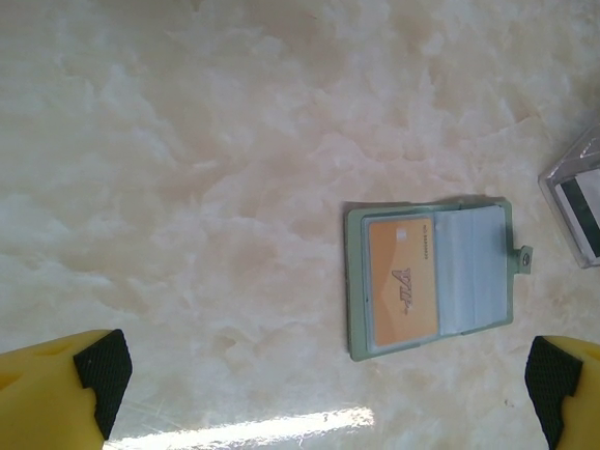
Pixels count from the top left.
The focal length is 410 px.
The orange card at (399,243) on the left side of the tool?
nope
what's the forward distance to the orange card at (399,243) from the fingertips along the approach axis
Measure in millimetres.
180
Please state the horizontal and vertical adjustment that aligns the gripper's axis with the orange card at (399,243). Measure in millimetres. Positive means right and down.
[51, 80]
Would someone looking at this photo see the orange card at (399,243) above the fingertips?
yep
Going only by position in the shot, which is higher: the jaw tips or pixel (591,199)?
pixel (591,199)
